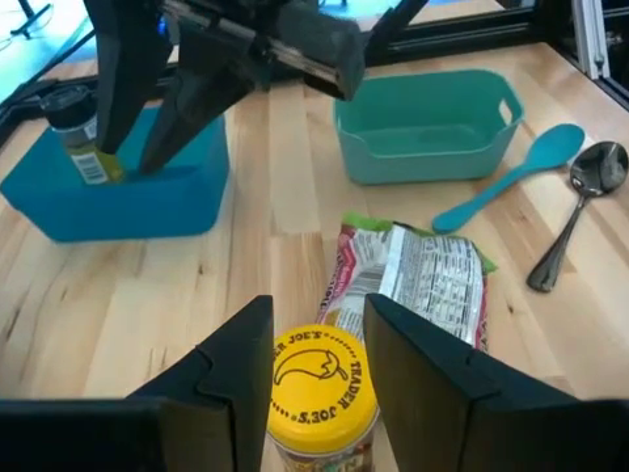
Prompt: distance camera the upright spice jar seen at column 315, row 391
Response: about 15.3 cm

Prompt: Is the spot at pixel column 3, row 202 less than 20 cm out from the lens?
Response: no

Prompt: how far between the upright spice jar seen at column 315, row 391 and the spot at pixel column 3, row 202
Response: about 45.9 cm

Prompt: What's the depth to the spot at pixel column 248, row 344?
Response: about 7.5 cm

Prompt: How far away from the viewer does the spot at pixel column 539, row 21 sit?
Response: about 56.2 cm

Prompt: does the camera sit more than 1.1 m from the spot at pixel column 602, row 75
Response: no

